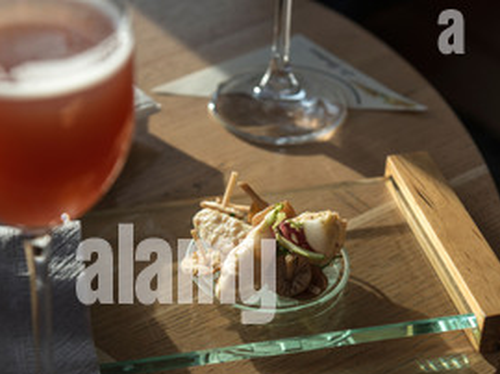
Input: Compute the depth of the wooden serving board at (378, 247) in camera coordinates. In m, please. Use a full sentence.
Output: The wooden serving board at (378, 247) has a depth from the camera of 0.892m.
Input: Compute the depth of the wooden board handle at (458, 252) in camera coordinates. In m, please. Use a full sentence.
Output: The wooden board handle at (458, 252) has a depth from the camera of 0.870m.
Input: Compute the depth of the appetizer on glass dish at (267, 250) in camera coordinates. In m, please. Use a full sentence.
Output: The appetizer on glass dish at (267, 250) has a depth from the camera of 0.825m.
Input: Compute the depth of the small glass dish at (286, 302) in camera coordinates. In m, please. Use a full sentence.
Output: The small glass dish at (286, 302) has a depth from the camera of 0.843m.
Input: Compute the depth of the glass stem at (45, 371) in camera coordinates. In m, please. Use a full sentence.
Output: The glass stem at (45, 371) has a depth from the camera of 0.779m.
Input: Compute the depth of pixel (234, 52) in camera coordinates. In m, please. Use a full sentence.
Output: Pixel (234, 52) has a depth from the camera of 1.095m.
